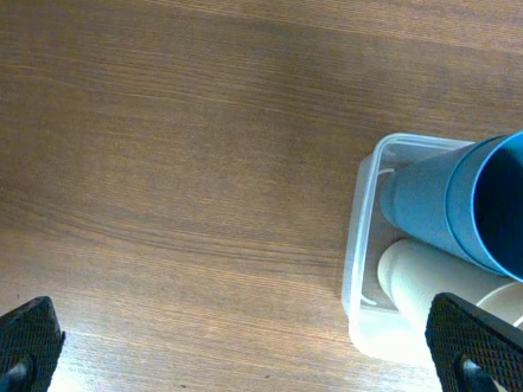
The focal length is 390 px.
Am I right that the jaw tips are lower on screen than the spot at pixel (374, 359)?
No.

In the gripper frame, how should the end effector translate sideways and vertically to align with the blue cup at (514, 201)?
Aligning the claw with the blue cup at (514, 201) in the tool frame takes 204 mm to the right and 72 mm down.

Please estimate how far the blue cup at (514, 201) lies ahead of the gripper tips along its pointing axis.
In the gripper's forward direction, the gap from the tips to the blue cup at (514, 201) measures 184 mm.

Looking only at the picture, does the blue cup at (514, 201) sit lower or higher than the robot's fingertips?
In the picture, the blue cup at (514, 201) appears higher than the robot's fingertips.

